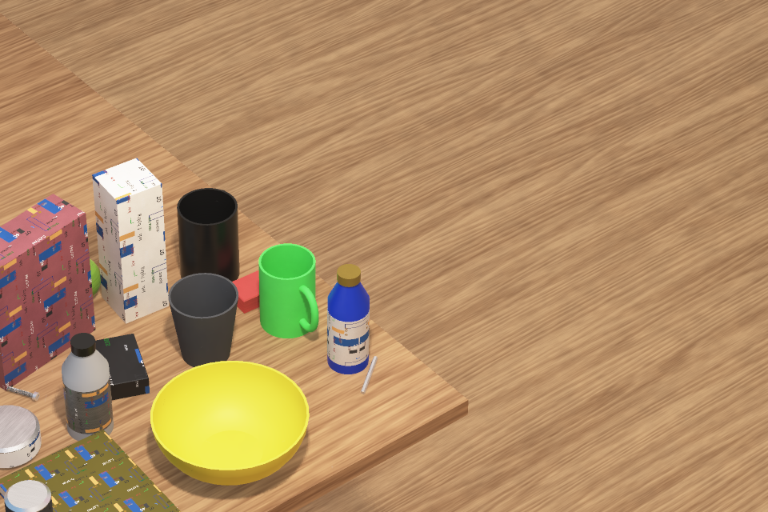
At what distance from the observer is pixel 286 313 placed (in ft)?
9.706

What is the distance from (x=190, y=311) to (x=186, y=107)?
1863 mm

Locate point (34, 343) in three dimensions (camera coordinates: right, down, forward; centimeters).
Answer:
(-44.7, 11.2, 290.2)

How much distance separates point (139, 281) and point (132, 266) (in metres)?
0.031

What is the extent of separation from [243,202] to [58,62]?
109.1 cm

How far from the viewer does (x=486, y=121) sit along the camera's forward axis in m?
4.749

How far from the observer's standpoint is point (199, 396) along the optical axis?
284.9cm

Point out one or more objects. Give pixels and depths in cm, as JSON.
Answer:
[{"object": "bottle", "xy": [86, 389], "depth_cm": 277.1}, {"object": "bowl", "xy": [230, 422], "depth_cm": 285.2}]

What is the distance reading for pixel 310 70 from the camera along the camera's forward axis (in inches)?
192.23

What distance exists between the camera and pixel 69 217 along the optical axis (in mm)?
2859

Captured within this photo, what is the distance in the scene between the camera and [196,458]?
2.803 meters

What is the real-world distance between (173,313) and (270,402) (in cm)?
17.3

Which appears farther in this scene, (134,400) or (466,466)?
(466,466)

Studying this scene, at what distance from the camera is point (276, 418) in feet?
9.316

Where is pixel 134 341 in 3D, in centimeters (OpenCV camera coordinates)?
(-32.4, 11.0, 293.6)

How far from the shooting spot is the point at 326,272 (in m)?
4.359

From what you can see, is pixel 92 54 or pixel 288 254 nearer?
pixel 288 254

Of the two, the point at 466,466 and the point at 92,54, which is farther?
the point at 92,54
